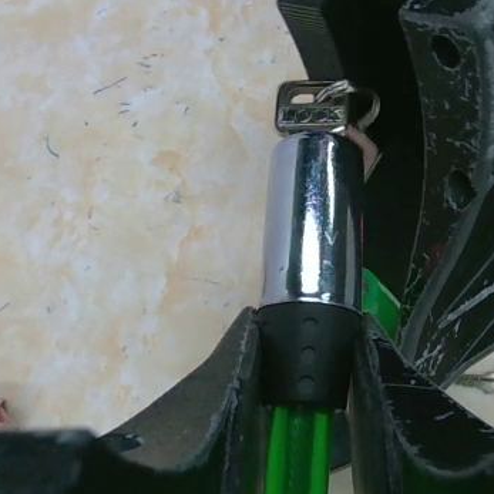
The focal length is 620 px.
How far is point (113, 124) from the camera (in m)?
0.384
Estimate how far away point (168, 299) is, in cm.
33.0
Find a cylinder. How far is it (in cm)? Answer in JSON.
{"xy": [315, 184], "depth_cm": 12.9}
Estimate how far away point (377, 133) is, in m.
0.176
